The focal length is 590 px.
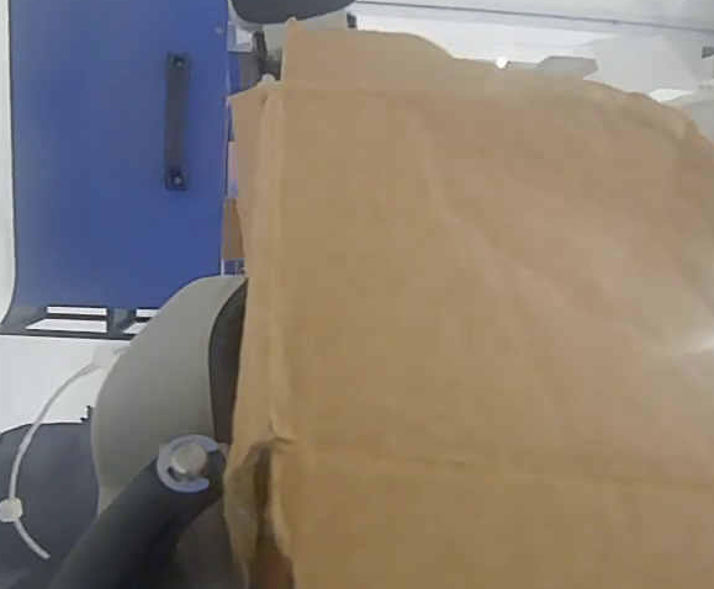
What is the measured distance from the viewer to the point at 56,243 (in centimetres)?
57.0

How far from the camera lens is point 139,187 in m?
0.610

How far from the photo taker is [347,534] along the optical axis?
2.70 inches

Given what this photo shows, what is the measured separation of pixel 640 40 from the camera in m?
5.850

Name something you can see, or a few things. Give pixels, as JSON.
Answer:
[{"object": "cardboard panel", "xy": [586, 449]}]

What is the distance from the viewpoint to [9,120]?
19.52 inches

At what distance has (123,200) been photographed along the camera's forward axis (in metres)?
0.604

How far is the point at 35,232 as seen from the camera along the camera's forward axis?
1.836 feet

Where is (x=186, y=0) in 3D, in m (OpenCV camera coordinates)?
(-0.178, -0.310, 0.617)

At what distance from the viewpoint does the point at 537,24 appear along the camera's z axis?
584.5 cm

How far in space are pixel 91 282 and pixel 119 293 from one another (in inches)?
1.22

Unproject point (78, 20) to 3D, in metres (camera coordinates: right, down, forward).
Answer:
(-0.283, -0.283, 0.582)
